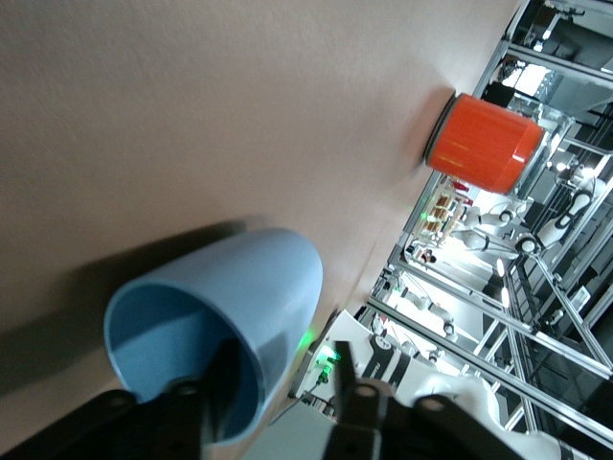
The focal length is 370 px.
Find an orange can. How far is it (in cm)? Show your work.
Position in the image: (482, 144)
Edge pixels: (468, 181), (498, 106)
Size in the image = sqrt((498 - 468)**2 + (181 - 106)**2) = 81 px
Actual size ~ 16.9 cm
Distance = focal length * actual size / size in the image = 370 * 16.9 / 81 = 77.2 cm
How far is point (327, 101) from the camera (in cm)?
24.5
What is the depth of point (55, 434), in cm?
9.3
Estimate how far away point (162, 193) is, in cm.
14.7
